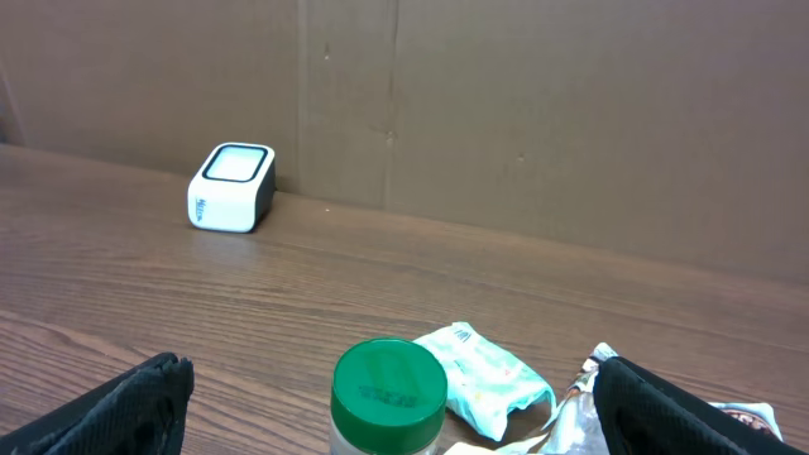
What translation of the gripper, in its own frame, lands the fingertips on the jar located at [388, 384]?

Left: 7 mm; down: 101 mm; forward: 96 mm.

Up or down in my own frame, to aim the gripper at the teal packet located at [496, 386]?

Down.

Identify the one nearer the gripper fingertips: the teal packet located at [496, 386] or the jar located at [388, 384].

The jar.

